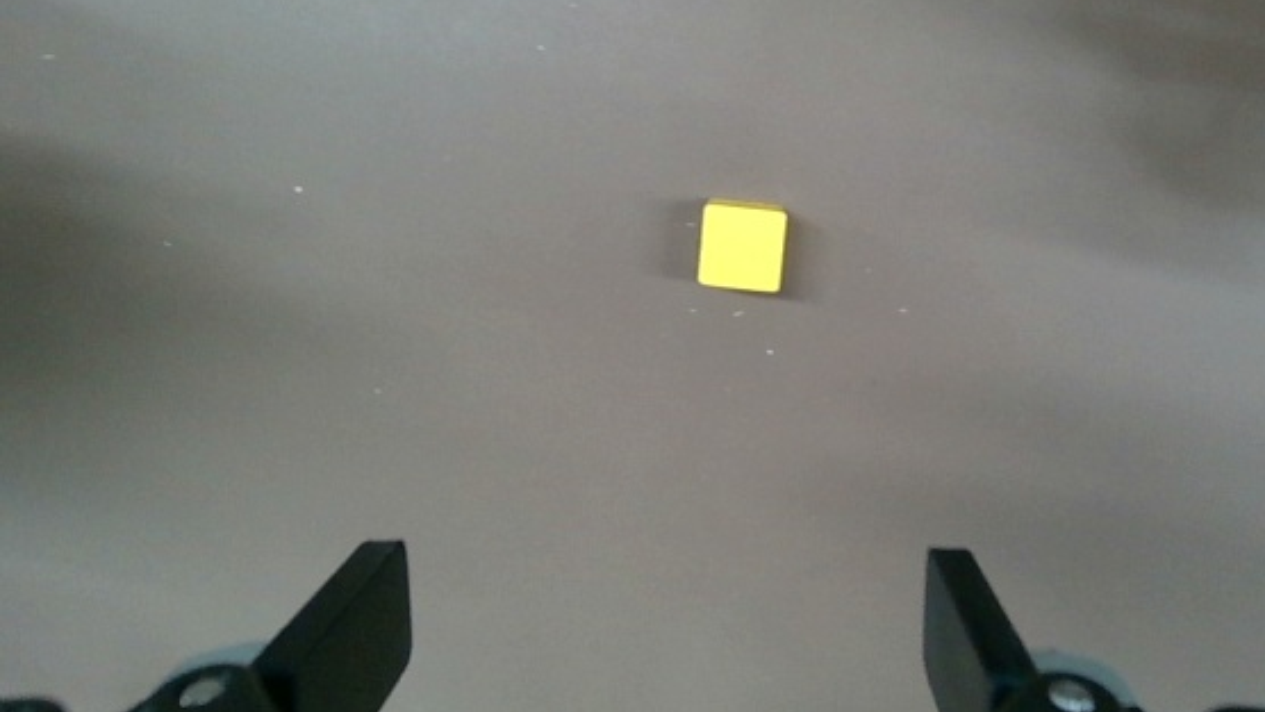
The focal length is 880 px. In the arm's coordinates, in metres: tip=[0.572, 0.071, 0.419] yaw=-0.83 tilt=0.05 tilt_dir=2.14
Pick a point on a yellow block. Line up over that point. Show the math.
Yellow block: pixel (740, 258)
Where the gripper would land: (742, 279)
Offset right in the picture ≈ -0.001 m
Offset up in the picture ≈ 0.013 m
Picture right, in the arm's axes = (cos(yaw), sin(yaw)) = (cos(-0.83), sin(-0.83)) = (0.675, -0.738)
Picture up, in the arm's axes = (-sin(yaw), cos(yaw)) = (0.738, 0.675)
Move = offset right * picture right + offset up * picture up = -0.001 * (0.675, -0.738) + 0.013 * (0.738, 0.675) = (0.009, 0.010) m
Goal = tip + move = (0.572, 0.071) + (0.009, 0.010) = (0.581, 0.081) m
Length of the move = sqrt(0.009^2 + 0.010^2) = 0.013 m
Lined up to begin with (within 0.02 m)? 0.013 < 0.02, so yes
